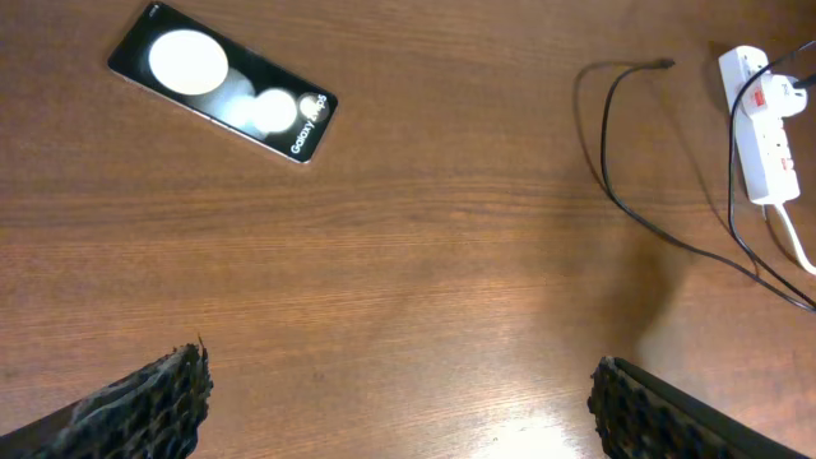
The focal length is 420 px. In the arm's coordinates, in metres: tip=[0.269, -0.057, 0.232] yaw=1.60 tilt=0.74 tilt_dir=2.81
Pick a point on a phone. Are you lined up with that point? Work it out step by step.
Phone: pixel (174, 56)
Where the gripper would land if lowered straight down: (311, 340)
Offset right in the image ≈ -0.120 m
Offset up in the image ≈ 0.217 m
Image right, in the arm's axes = (cos(yaw), sin(yaw)) = (cos(1.60), sin(1.60)) = (-0.029, 1.000)
Image up, in the arm's axes = (-sin(yaw), cos(yaw)) = (-1.000, -0.029)
Move = offset right · image right + offset up · image up = -0.120 · (-0.029, 1.000) + 0.217 · (-1.000, -0.029) = (-0.214, -0.126) m
Goal = tip + move = (0.269, -0.057) + (-0.214, -0.126) = (0.055, -0.183) m
Distance to move = √((-0.214)² + (-0.126)²) = 0.248 m
Lined up (within 0.02 m)? 0.248 ≥ 0.02, so no
